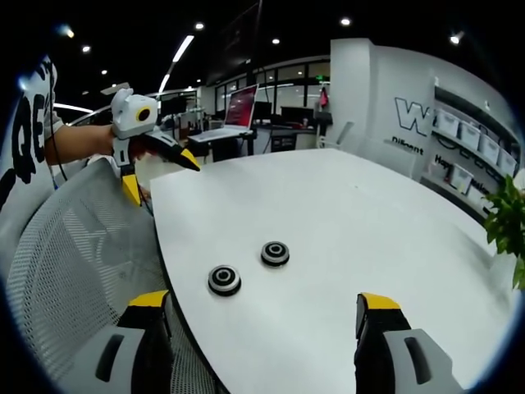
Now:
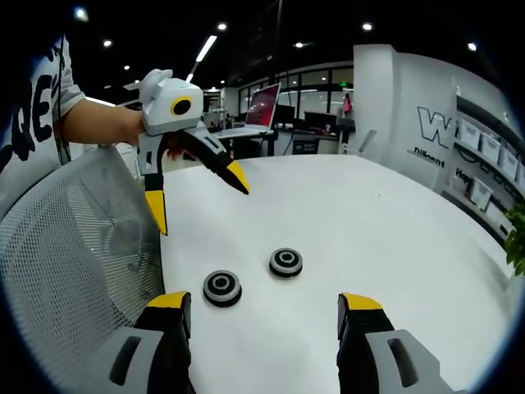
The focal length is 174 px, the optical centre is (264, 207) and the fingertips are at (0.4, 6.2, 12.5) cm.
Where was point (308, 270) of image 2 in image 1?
[296, 259]
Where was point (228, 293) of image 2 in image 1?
[229, 284]
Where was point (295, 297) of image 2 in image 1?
[286, 284]
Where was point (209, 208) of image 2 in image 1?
[197, 210]
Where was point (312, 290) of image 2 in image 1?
[300, 277]
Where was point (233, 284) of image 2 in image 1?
[233, 276]
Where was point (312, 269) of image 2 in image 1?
[299, 259]
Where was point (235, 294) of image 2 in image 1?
[236, 284]
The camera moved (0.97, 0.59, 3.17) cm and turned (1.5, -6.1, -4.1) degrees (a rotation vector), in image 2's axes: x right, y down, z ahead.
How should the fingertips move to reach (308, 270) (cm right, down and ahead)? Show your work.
Same point in image 1: (296, 259)
Lens distortion: small
Corrected for the turn = (296, 259) rotated by (-1.5, 6.1, 4.1) degrees = (312, 268)
Disparity in x = 312 − 308 = 4 px, too small to triangulate
Estimated depth ≈ 22.1 cm
Right of the camera ≈ 6.0 cm
Down from the camera ≈ 8.5 cm
From the fingertips = (right, down, depth) − fingertips = (6.0, 8.5, 22.1) − (0.4, 6.2, 12.5) = (5.6, 2.3, 9.6) cm
Would the fingertips close on that exact spot? no
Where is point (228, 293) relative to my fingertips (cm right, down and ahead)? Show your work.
Same point in image 1: (229, 284)
Lens distortion: small
Corrected for the turn = (229, 284) rotated by (-1.5, 6.1, 4.1) degrees = (242, 286)
Disparity in x = 242 − 228 = 14 px
Pixels from centre = 242 − 264 = -22 px
Depth = (focal length × move right − pixels from centre × move ahead) / disparity = (174 × 0.97 − (-22) × 3.17) / 14 = (168.78 − (-69.74)) / 14 = 238.52 / 14 = 17.0 cm
Right of the camera ≈ -4.0 cm
Down from the camera ≈ 9.3 cm
From the fingertips = (right, down, depth) − fingertips = (-4.0, 9.3, 17.0) − (0.4, 6.2, 12.5) = (-4.4, 3.1, 4.5) cm
Would the fingertips close on that exact spot? no
